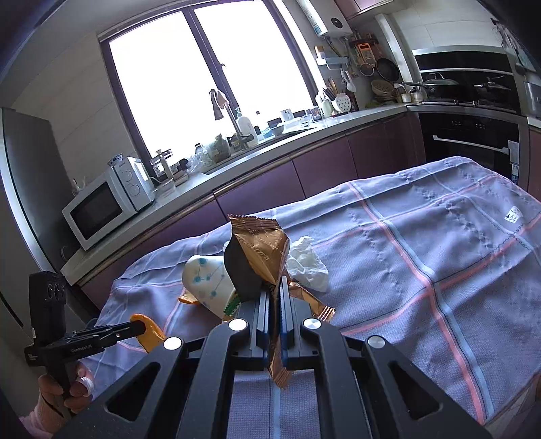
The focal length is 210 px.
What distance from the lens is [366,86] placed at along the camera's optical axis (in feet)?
4.471

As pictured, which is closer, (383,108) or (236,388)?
(236,388)

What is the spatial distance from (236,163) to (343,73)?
1.338 m

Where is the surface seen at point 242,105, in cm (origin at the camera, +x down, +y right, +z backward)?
(-90.8, -20.7, -125.6)

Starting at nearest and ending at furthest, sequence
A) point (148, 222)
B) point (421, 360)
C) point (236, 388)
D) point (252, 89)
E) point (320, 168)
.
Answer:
point (421, 360) → point (236, 388) → point (148, 222) → point (320, 168) → point (252, 89)

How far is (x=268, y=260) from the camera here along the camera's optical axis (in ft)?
0.394

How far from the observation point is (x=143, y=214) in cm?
69.2

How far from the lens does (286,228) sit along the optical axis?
353 mm

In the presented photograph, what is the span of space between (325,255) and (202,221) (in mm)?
552

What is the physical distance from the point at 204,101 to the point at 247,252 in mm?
1431

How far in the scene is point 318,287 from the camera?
21.0cm

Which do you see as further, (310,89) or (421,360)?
(310,89)

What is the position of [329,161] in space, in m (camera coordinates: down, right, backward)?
(-0.321, 0.258, -0.859)

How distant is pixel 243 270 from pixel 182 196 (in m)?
0.630

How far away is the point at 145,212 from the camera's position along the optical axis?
2.336ft

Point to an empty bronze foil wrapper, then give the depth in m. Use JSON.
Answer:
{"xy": [260, 250], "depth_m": 0.123}

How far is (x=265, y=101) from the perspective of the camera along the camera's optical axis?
1.316 m

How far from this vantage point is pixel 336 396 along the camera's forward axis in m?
0.042
